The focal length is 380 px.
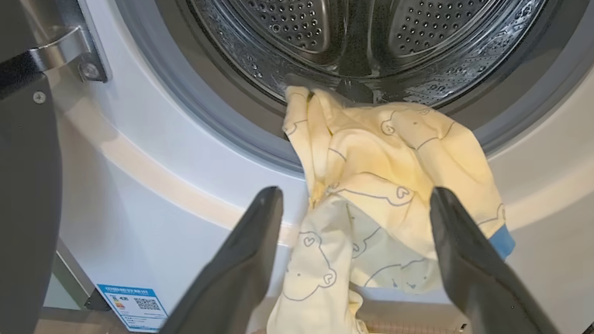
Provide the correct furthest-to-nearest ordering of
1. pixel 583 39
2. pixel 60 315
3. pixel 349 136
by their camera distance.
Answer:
pixel 60 315 → pixel 349 136 → pixel 583 39

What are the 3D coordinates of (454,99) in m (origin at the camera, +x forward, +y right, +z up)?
(0.341, 0.150, 0.063)

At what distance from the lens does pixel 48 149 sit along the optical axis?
273mm

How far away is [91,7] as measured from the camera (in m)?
0.27

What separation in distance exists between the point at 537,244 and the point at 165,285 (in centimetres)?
40.5

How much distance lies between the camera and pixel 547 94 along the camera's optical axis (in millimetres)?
247

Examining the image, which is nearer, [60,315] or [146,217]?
[146,217]

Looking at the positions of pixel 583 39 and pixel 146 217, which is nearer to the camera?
pixel 583 39

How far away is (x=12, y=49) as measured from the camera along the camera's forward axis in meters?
0.24

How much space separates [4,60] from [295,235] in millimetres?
258

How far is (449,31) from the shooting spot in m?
0.55

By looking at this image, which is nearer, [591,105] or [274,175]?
[591,105]

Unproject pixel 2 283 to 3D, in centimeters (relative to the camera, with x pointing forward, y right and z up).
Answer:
(26.0, -18.2, -7.2)

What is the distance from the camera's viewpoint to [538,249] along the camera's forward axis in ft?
1.10

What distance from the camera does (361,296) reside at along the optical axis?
42.7 centimetres

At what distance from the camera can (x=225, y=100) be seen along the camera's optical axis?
0.31 m

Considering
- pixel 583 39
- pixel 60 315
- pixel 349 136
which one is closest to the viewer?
pixel 583 39

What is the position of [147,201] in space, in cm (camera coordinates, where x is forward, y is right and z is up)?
(36.5, -13.2, -3.2)

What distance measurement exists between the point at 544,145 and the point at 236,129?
252 millimetres

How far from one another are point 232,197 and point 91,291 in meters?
0.27

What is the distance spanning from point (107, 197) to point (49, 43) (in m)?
0.15

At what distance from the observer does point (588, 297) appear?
1.247 feet

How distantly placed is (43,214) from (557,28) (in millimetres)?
378
